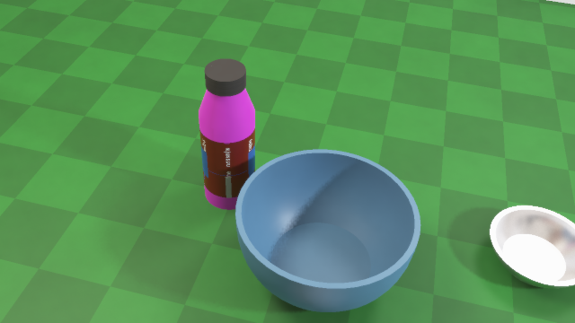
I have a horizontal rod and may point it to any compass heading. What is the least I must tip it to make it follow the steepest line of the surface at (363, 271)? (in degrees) 0
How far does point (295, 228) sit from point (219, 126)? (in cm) 10.7
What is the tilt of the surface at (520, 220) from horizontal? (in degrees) 58
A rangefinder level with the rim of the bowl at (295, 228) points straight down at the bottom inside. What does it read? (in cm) 5.8
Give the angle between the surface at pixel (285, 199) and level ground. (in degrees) 63
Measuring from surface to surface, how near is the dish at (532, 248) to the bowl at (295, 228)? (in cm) 7.3
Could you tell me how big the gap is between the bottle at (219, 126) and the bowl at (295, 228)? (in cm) 2.2
